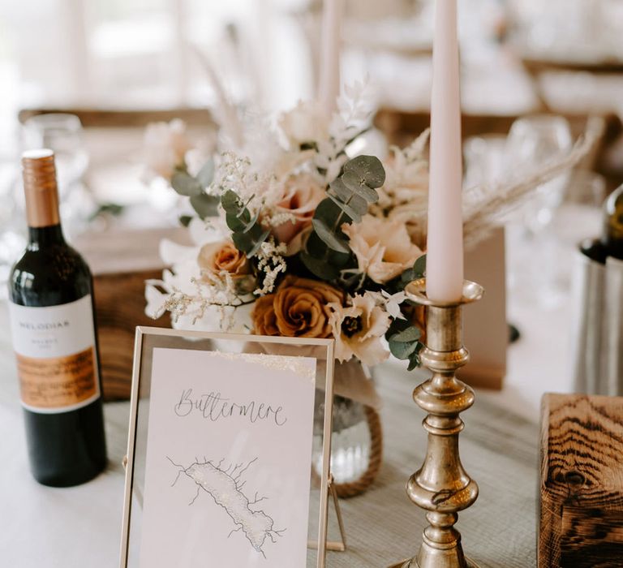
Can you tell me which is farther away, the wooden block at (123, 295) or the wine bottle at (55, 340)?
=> wooden block
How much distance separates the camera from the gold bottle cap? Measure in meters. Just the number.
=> 0.845
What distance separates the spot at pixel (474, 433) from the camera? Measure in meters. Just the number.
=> 0.995
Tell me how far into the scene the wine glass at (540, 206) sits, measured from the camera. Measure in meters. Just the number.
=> 1.334
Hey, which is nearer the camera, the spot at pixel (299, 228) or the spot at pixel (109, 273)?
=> spot at pixel (299, 228)
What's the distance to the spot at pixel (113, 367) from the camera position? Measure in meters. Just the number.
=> 1.056
